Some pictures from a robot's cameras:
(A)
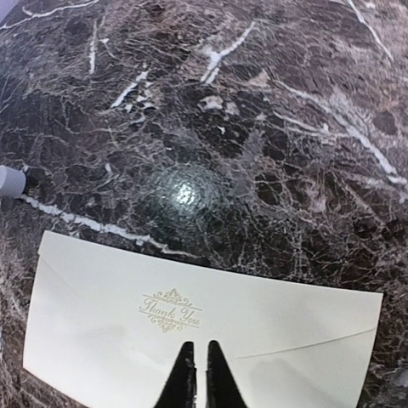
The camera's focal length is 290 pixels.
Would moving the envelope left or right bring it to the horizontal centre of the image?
right
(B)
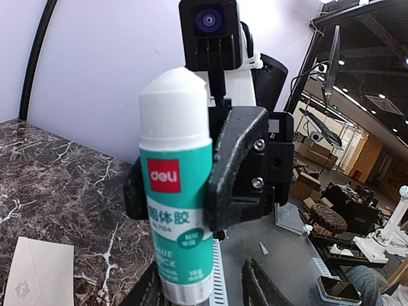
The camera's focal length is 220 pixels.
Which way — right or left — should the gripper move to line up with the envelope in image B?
left
